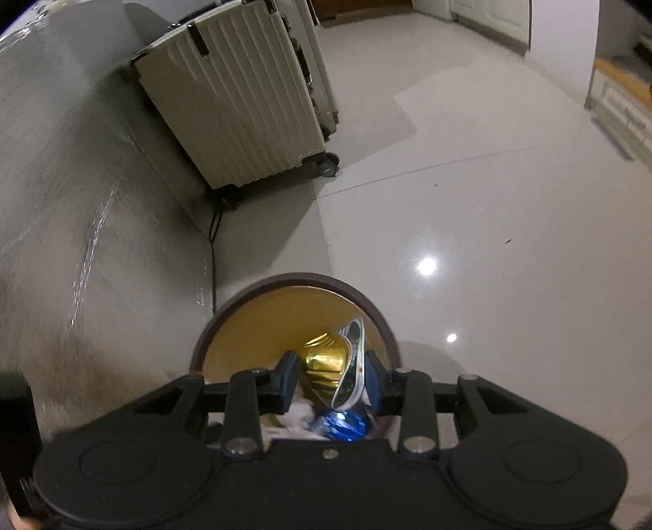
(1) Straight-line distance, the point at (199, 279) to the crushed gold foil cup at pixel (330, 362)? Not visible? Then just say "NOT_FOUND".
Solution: Around 57.4 centimetres.
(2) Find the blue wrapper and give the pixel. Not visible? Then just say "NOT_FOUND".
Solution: (340, 424)
